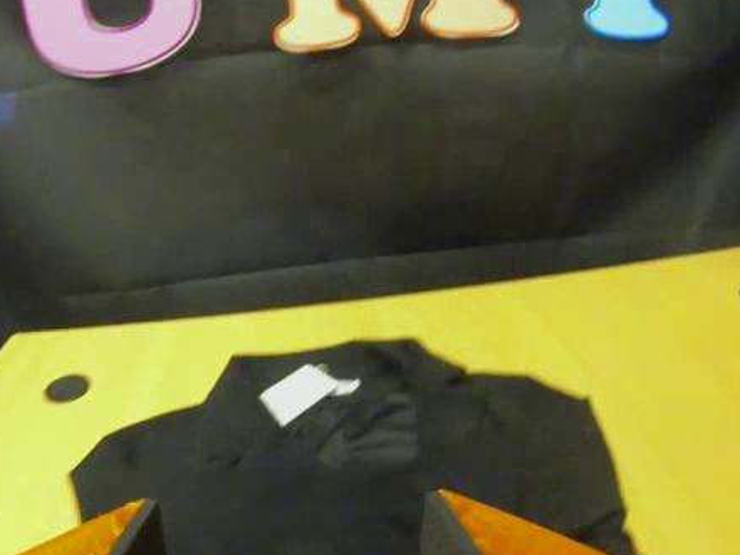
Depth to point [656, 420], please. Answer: 15 inches
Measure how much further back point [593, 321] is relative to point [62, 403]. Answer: 4 inches
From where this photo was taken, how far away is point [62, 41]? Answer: 22 inches
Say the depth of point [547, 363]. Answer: 19 inches
